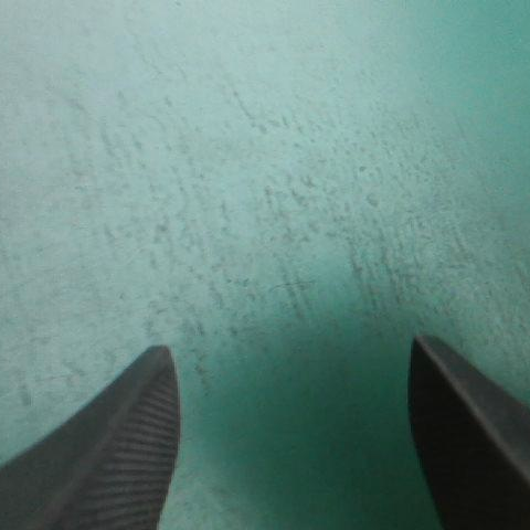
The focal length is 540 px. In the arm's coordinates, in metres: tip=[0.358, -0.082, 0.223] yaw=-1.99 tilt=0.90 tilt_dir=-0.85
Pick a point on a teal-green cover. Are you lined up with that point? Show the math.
Teal-green cover: at (271, 166)
Spot straight below the gripper: (131, 441)
Offset right in the picture ~ 0.073 m
Offset up in the picture ~ 0.165 m
Picture right, in the arm's axes = (cos(yaw), sin(yaw)) = (cos(-1.99), sin(-1.99)) = (-0.407, -0.913)
Picture up, in the arm's axes = (-sin(yaw), cos(yaw)) = (0.913, -0.407)
Move = offset right * picture right + offset up * picture up = 0.073 * (-0.407, -0.913) + 0.165 * (0.913, -0.407) = (0.121, -0.134) m
Goal = tip + move = (0.358, -0.082) + (0.121, -0.134) = (0.479, -0.216) m
Length of the move = sqrt(0.121**2 + (-0.134)**2) = 0.181 m
Lined up (within 0.02 m)? 0.181 >= 0.02, so no
